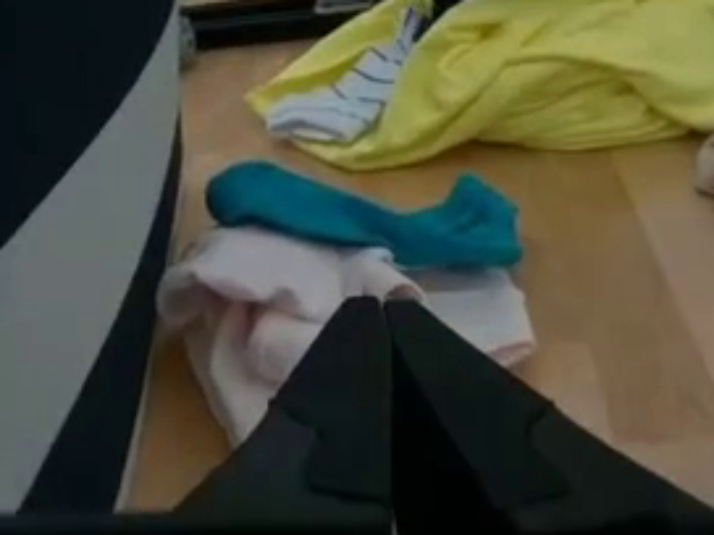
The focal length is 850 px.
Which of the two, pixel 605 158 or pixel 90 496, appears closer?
pixel 90 496

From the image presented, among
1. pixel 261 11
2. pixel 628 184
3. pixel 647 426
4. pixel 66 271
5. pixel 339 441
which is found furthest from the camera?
pixel 261 11

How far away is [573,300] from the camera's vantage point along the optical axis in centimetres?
40.7

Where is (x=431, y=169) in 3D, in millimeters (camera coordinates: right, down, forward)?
(46, -62, 525)

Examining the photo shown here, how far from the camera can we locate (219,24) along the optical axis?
29.31 inches

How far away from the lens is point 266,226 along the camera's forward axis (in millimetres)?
369

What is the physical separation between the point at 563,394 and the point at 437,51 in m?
0.26

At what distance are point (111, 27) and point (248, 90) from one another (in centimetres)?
41.8

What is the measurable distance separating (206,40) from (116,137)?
0.51m

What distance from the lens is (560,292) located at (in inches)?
16.28

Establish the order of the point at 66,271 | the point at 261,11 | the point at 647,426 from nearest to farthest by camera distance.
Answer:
the point at 66,271
the point at 647,426
the point at 261,11

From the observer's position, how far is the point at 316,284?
35.9cm

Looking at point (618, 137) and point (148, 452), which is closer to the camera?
point (148, 452)

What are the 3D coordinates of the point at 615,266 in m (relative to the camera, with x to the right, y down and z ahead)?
(0.126, -0.001, 0.424)

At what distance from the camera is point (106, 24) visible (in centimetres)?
24.3

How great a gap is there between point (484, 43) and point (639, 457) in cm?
28.6

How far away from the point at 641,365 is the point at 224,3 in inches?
22.73

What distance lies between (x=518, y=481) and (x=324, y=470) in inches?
0.57

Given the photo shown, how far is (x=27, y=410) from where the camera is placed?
216mm

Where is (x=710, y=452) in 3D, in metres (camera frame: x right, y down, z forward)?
(0.131, 0.068, 0.328)

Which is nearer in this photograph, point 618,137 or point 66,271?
point 66,271

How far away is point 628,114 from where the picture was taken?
1.674 ft

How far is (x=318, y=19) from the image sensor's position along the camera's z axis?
728 millimetres
